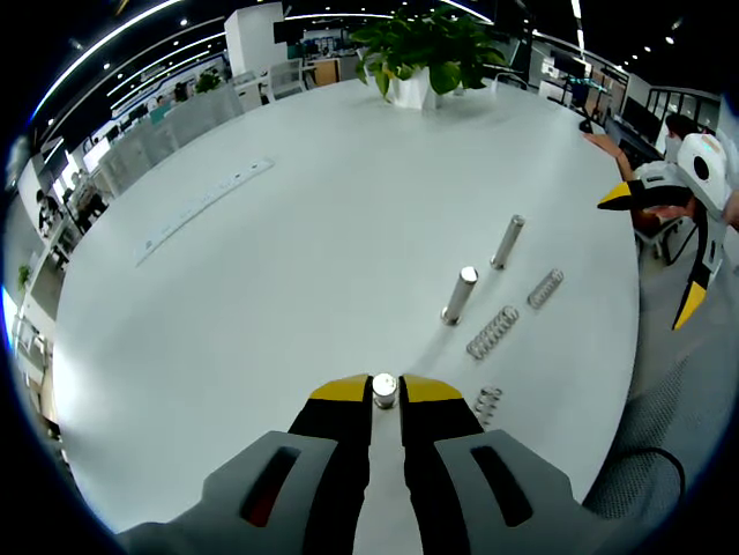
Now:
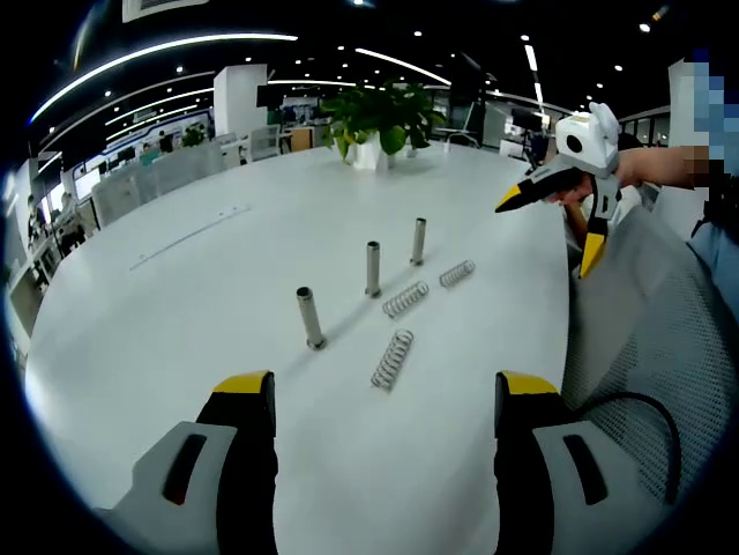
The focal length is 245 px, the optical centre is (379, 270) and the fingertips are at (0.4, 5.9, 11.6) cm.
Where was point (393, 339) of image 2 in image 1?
[483, 394]
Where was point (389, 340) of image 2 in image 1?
[479, 393]
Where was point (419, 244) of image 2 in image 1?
[507, 247]
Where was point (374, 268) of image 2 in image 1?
[460, 298]
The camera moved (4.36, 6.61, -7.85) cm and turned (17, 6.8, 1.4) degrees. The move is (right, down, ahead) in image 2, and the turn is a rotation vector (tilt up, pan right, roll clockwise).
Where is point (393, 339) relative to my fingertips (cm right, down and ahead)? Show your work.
Same point in image 1: (483, 394)
Lens distortion: too large to triangulate
Depth ≈ 20.5 cm
Right of the camera = (x - centre x) * depth / focal length = (393 - 379) * 20.5 / 245 = 1.2 cm
Down from the camera = (y - centre y) * depth / focal length = (339 - 270) * 20.5 / 245 = 5.8 cm
Offset = (right, down, depth) - fingertips = (1.2, 5.8, 20.5) - (0.4, 5.9, 11.6) = (0.8, -0.1, 8.9) cm
Between the fingers? no
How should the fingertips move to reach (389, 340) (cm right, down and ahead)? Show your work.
Same point in image 1: (479, 393)
Lens distortion: too large to triangulate
Depth ≈ 20.3 cm
Right of the camera ≈ 0.9 cm
Down from the camera ≈ 6.0 cm
Offset = (right, down, depth) - fingertips = (0.9, 6.0, 20.3) - (0.4, 5.9, 11.6) = (0.5, 0.1, 8.7) cm
Between the fingers? no
